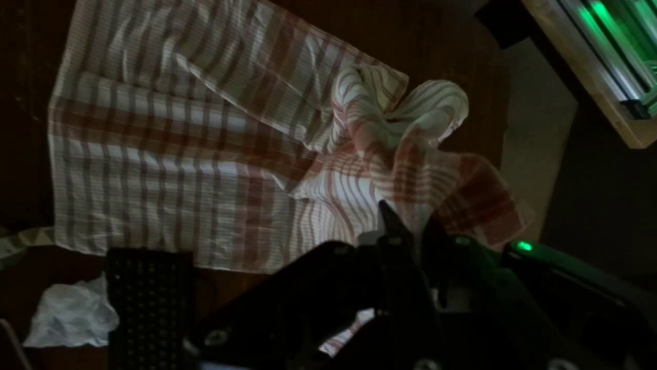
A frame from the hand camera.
Operator: Depth of the point at (234, 69) from the viewer?
Robot: Approximately 584 millimetres
Operator: Any idea how far the point at (234, 69) is from the point at (161, 215)?
Robot: Approximately 265 millimetres
Operator: how far away is the point at (506, 82) from the point at (290, 25)
Robot: Approximately 351 millimetres
Operator: Now find how far the point at (627, 173) is from the point at (560, 97).
Robot: Approximately 345 millimetres
Operator: What's the camera's distance to the point at (290, 25)?
Robot: Approximately 586 millimetres
Operator: Range to the point at (161, 215)?
Robot: Approximately 616 millimetres
Operator: the camera and the point at (538, 188) less than 1100 millimetres apart?
Robot: Nope
